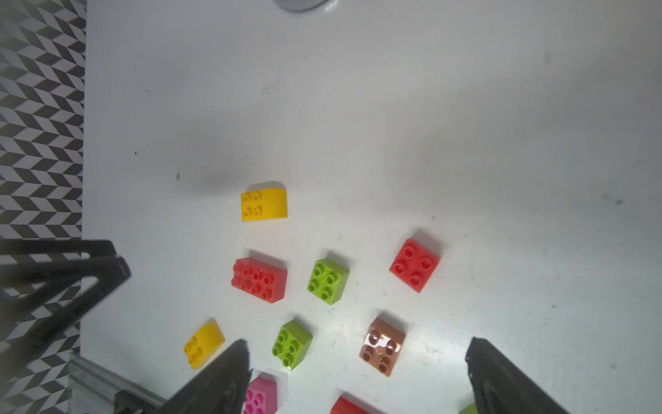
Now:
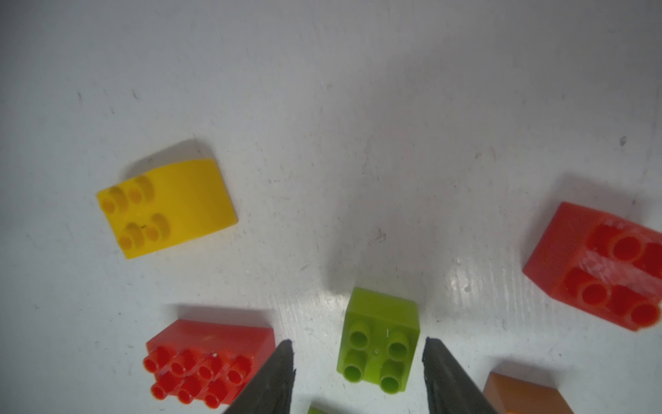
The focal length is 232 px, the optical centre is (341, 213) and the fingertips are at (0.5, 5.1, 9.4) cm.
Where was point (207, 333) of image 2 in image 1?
[259, 264]
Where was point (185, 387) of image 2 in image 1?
[245, 283]
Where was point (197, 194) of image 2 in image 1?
[275, 201]
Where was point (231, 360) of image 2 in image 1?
[266, 275]
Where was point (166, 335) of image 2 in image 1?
[243, 259]
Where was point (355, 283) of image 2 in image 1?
[326, 256]
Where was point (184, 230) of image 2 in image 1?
[266, 214]
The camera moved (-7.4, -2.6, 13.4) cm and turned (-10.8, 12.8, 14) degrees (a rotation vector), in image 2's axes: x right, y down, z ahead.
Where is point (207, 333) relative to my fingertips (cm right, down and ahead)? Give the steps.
Same point in image 1: (259, 264)
Lens distortion: small
Without the rotation = (259, 264) rotated by (10.8, -12.8, -14) degrees = (210, 249)
Parallax in y = 249 - 333 = -84 px
Pixels from centre = 249 - 213 = 36 px
Depth = (focal length · move down - pixels from centre · move ahead) / parallax = (232 · (-2.6) - 36 · 13.4) / (-84) = (-603.2 - 482.4) / (-84) = -1085.6 / (-84) = 12.9 cm
Right of the camera ≈ -7.5 cm
Down from the camera ≈ 6.2 cm
From the fingertips = (right, down, depth) - fingertips = (-7.5, 6.2, 12.9) - (0.5, 5.1, 9.4) = (-8.0, 1.1, 3.5) cm
Between the fingers? no
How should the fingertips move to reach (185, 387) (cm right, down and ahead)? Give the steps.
Same point in image 1: (245, 283)
Lens distortion: small
Without the rotation = (245, 283) rotated by (10.8, -12.8, -14) degrees = (201, 272)
Parallax in y = 272 - 387 = -115 px
Pixels from centre = 272 - 213 = 59 px
Depth = (focal length · move down - pixels from centre · move ahead) / parallax = (232 · (-2.6) - 59 · 13.4) / (-115) = (-603.2 - 790.6) / (-115) = -1393.8 / (-115) = 12.1 cm
Right of the camera ≈ -8.2 cm
Down from the camera ≈ 8.5 cm
From the fingertips = (right, down, depth) - fingertips = (-8.2, 8.5, 12.1) - (0.5, 5.1, 9.4) = (-8.7, 3.4, 2.7) cm
Between the fingers? no
